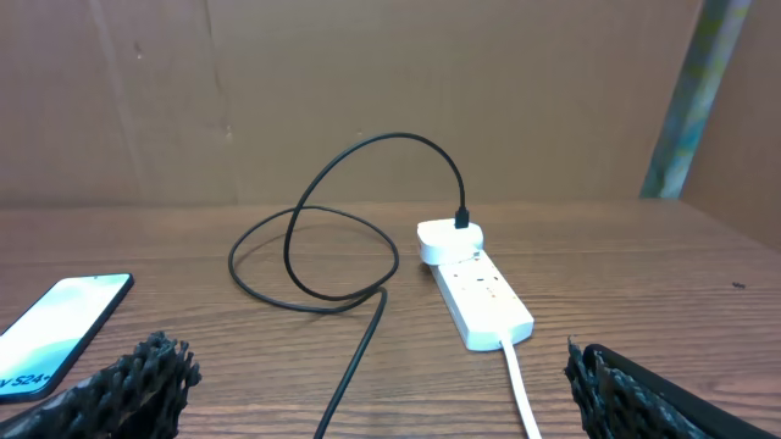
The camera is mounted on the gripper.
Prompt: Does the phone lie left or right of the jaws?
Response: left

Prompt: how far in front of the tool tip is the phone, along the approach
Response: 19.3 cm

